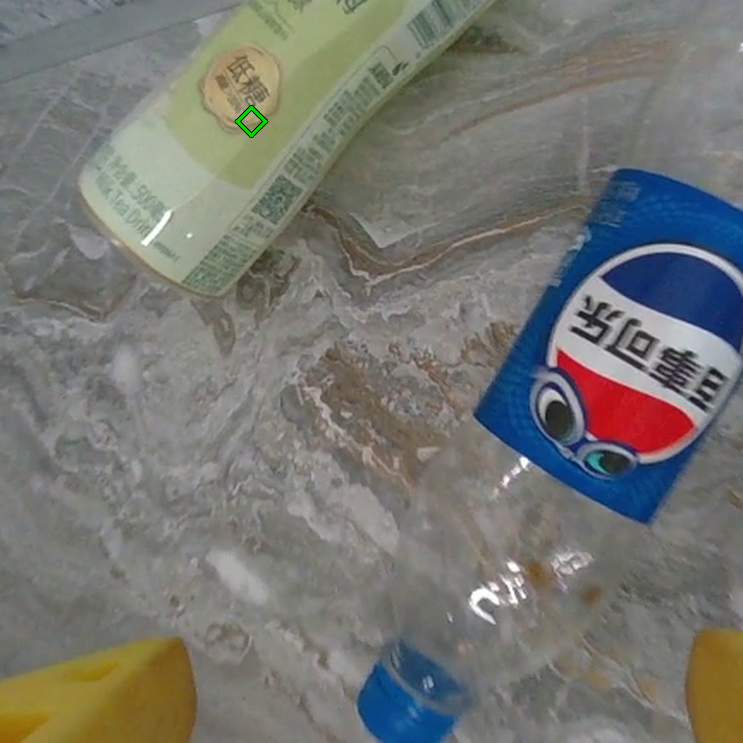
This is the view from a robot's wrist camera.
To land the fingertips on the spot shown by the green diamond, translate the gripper 2 inches left, 3 inches up and 7 inches forward.
